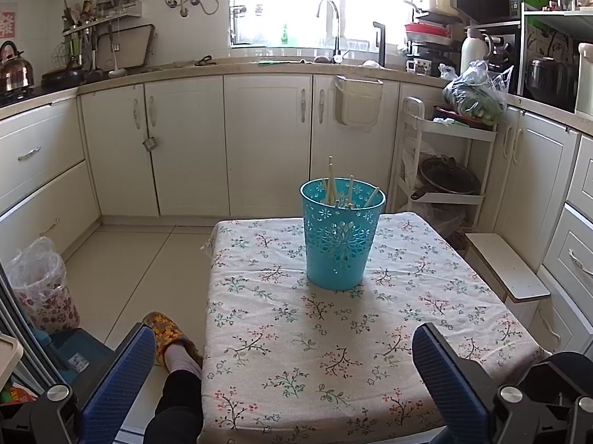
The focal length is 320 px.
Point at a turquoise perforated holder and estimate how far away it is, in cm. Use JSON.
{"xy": [341, 237], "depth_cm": 47.0}
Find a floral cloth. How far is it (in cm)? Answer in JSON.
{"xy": [284, 366], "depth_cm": 38.7}
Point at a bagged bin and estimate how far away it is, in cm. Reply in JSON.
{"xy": [43, 283], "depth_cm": 77.4}
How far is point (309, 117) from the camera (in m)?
1.275
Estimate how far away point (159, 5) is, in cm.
141.1
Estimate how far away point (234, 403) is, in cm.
33.2
